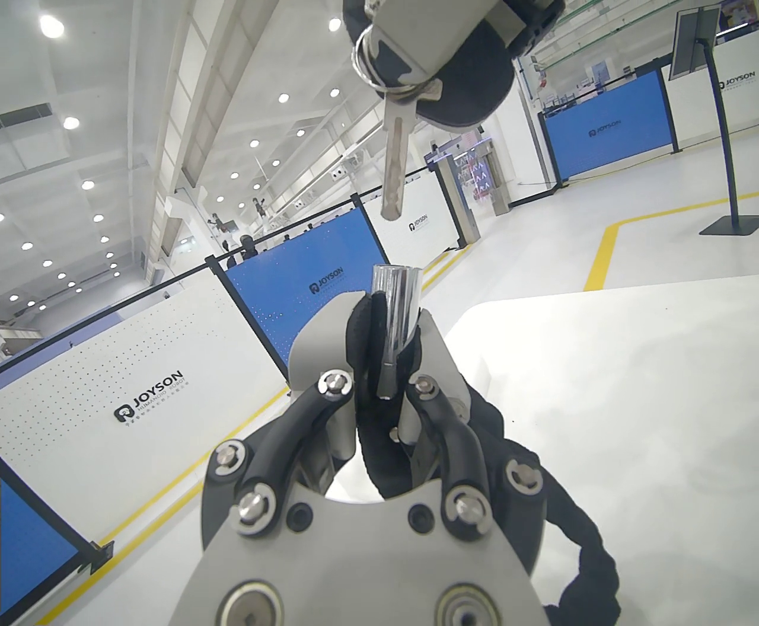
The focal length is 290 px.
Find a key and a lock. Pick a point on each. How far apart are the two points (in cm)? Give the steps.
Key: at (392, 172), depth ~ 9.6 cm
Lock: at (395, 296), depth ~ 10.4 cm
Gap in the image plane ~ 4.2 cm
Depth gap = 10.4 - 9.6 = 0.8 cm
Total distance = sqrt(gap in the image plane**2 + depth gap**2) = sqrt(4.2**2 + 0.8**2) = 4.3 cm
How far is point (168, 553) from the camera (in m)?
1.322
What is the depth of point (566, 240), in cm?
245.8
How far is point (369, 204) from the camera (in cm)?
285.5
